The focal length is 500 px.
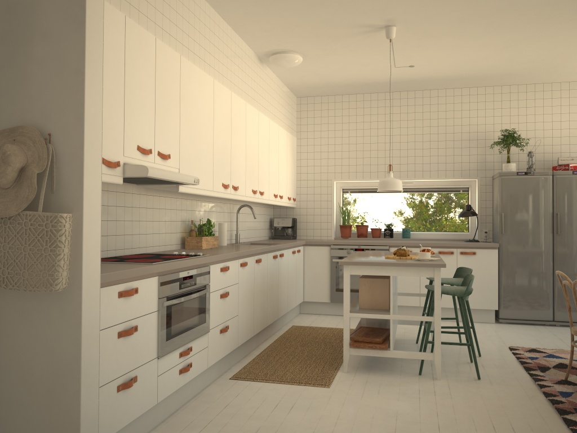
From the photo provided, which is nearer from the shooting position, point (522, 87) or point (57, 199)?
point (57, 199)

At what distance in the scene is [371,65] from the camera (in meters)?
5.53

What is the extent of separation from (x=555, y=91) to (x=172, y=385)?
5.70 meters

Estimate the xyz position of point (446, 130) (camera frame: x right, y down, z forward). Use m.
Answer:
(2.04, -1.06, 6.45)

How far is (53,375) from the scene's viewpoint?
2.05m

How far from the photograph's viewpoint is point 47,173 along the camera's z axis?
2.03 meters

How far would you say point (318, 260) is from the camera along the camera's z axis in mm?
6262

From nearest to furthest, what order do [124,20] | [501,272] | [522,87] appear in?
[124,20]
[501,272]
[522,87]

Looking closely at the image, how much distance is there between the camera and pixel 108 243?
10.6 feet

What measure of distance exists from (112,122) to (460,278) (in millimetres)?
3384

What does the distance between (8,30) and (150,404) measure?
1.93 meters

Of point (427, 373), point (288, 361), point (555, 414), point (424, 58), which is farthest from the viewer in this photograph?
point (424, 58)

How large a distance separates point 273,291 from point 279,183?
156 cm

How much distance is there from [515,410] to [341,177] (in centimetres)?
411

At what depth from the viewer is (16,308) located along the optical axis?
2104 millimetres

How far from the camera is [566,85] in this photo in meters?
6.12

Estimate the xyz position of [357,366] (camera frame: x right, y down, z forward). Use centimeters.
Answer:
(56, 124, 405)

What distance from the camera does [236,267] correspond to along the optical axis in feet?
12.9

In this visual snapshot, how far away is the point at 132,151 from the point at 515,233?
180 inches

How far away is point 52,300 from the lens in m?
2.06

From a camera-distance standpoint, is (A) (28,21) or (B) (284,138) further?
(B) (284,138)

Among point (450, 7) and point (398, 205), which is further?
point (398, 205)

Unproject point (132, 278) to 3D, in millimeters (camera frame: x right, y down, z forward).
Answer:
(-781, 328, 2504)
